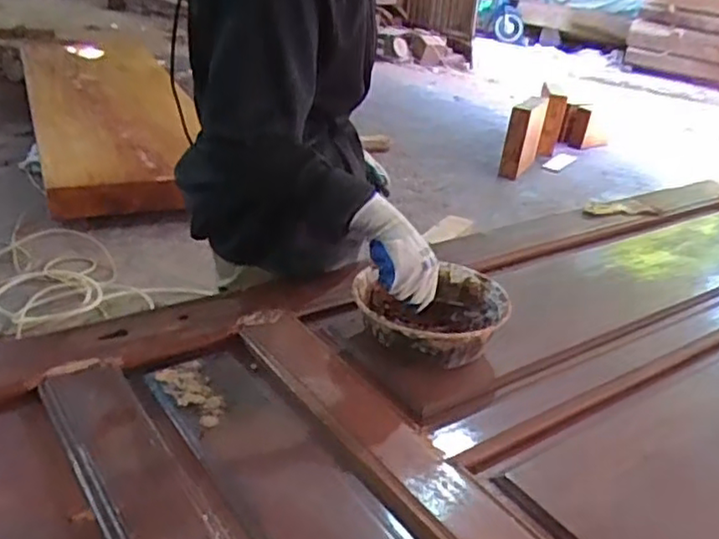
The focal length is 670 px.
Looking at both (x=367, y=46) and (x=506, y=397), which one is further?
(x=367, y=46)

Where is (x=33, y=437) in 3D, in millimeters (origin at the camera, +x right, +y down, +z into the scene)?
(-338, 174, 699)

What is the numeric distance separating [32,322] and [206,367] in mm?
1616

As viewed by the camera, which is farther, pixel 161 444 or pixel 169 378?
pixel 169 378

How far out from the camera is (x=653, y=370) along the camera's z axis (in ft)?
2.990

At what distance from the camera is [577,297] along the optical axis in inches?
44.24

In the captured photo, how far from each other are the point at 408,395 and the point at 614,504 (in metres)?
0.264

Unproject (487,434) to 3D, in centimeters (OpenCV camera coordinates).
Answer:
(14.8, 19.2, 76.3)

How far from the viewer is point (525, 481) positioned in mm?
698

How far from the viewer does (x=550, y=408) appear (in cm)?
81.0

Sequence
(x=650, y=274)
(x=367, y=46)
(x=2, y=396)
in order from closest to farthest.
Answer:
(x=2, y=396), (x=367, y=46), (x=650, y=274)

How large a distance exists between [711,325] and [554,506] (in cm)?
53.9

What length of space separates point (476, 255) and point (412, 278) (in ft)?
1.554

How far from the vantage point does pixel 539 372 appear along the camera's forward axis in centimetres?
87.2

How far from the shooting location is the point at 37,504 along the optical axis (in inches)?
24.79

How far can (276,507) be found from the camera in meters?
0.635

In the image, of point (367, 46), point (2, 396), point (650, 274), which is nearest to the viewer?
point (2, 396)

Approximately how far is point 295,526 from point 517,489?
23.7cm

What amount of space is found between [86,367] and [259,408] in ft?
0.707

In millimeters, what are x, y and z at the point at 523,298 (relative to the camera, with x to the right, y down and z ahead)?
(273, 48, 1098)

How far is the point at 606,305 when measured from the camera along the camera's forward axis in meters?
1.116

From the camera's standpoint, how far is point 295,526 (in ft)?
2.017
